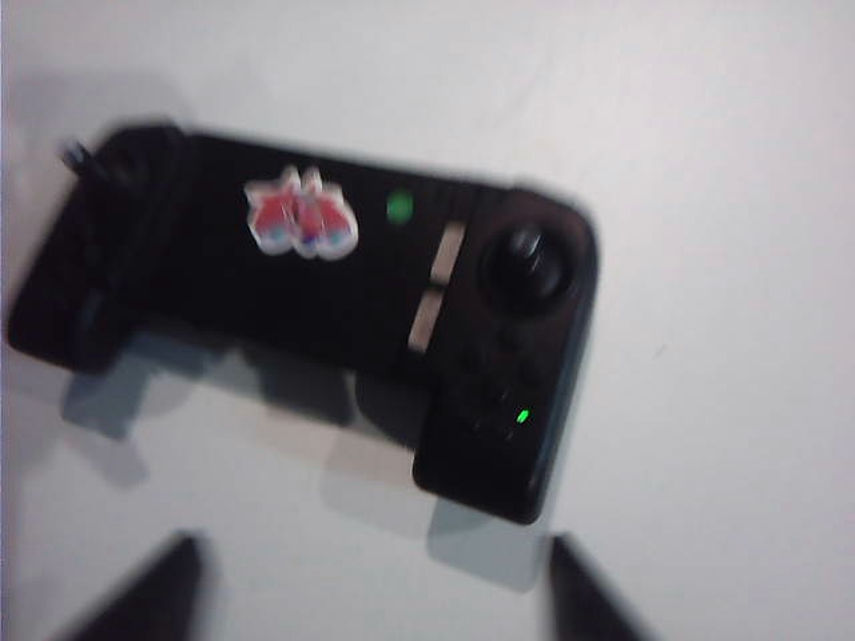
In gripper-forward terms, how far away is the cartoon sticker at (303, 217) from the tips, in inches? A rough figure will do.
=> Approx. 6in.
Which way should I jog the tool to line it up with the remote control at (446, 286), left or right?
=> Should be right.
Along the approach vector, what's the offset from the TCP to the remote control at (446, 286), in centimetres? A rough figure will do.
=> Approx. 12cm.
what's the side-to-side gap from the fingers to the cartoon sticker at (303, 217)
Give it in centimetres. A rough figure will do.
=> 4cm to the left or so.
